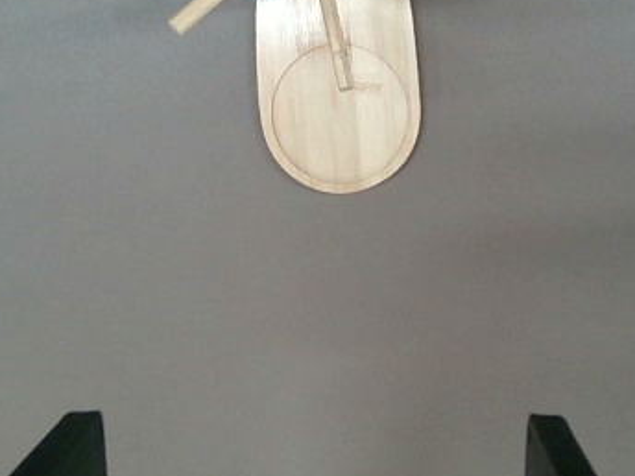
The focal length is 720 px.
the camera and pixel (471,294) less than 30 cm apart?
Answer: no
the camera and pixel (167,222) less than 28 cm apart?
Answer: no
the camera and pixel (296,30) less than 90 cm apart?
Answer: yes
the camera and pixel (220,272) less than 89 cm apart?
Answer: yes
